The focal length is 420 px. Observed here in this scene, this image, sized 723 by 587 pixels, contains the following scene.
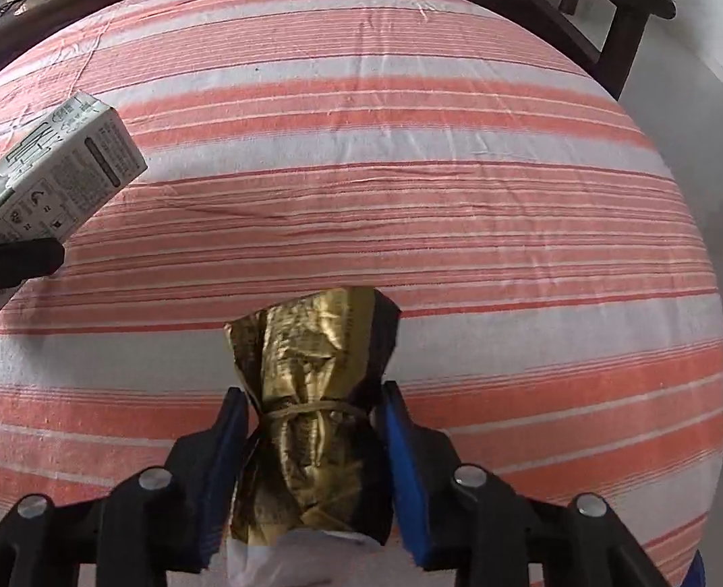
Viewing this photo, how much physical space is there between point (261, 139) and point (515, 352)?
0.535ft

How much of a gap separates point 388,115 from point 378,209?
7.1 cm

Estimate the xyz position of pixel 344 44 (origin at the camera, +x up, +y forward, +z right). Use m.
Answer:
(0.179, 0.260, -0.007)

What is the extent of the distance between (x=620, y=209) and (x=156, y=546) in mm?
250

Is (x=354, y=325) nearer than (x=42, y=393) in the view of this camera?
Yes

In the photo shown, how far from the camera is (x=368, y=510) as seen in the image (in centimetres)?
9.3

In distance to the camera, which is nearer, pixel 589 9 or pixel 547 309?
pixel 547 309

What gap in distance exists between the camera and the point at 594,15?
1426mm

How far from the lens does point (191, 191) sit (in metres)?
0.189

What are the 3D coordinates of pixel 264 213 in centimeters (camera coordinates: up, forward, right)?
(3.7, 18.4, -4.4)

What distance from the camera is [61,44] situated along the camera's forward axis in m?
0.287

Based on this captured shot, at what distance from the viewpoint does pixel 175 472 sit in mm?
77

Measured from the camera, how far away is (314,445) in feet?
0.318

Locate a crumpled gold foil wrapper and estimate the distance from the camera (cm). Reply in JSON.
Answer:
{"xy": [316, 389], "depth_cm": 10.5}

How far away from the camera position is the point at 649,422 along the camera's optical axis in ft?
0.477

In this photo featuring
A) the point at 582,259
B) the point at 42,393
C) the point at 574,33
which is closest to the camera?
the point at 42,393

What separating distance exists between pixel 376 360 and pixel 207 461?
0.174ft

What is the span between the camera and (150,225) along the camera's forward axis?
0.178 m
